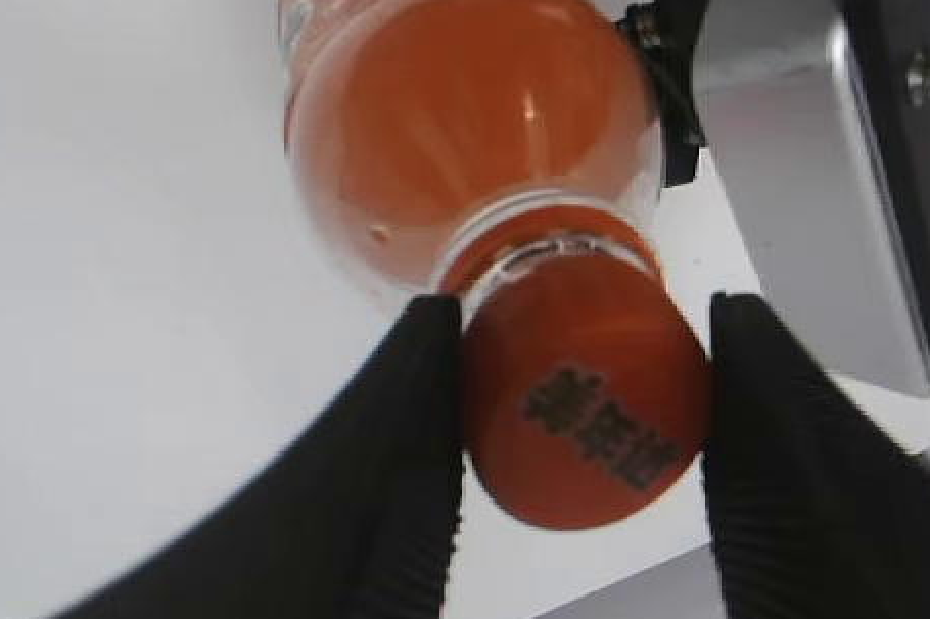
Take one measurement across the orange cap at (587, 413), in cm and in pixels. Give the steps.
Real size ≈ 3.0 cm
Endpoints: (587, 256), (587, 528)
Size in the image = 528 − 256 = 272 px
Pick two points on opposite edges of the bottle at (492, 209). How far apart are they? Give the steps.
Real size ≈ 5.3 cm
Endpoints: (334, 249), (661, 167)
Size in the image = √((661 − 334)² + (249 − 167)²) = 337 px
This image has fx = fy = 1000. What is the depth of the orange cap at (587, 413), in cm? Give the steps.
Depth = focal length × real size / size in the image = 1000 × 3.0 / 272 = 11.0 cm
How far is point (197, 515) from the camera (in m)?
0.417
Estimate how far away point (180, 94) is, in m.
0.332
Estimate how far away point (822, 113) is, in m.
0.125
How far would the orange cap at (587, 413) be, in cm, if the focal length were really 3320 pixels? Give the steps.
Depth = focal length × real size / size in the image = 3320 × 3.0 / 272 = 36.6 cm
